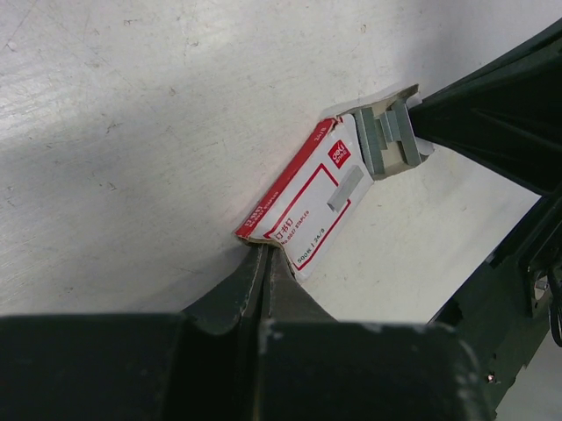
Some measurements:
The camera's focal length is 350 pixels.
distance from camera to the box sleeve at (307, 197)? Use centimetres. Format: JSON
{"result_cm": 15.0}
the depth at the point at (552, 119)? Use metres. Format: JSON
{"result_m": 0.144}
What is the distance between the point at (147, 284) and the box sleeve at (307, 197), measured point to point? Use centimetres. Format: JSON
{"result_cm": 7.3}
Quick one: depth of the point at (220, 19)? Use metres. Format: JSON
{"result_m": 0.129}
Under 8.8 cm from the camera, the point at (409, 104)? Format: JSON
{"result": false}
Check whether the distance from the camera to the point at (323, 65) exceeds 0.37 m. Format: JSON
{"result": false}
